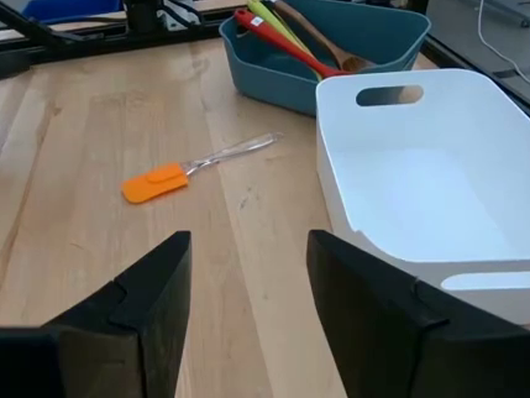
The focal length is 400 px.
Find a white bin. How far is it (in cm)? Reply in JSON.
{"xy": [461, 198], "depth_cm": 32.7}
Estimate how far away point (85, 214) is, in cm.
36.1
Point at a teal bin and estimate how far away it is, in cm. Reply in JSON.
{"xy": [378, 32], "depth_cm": 45.7}
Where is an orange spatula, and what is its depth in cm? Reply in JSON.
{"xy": [164, 179], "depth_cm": 38.0}
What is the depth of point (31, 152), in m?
0.439
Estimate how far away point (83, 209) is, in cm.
36.5
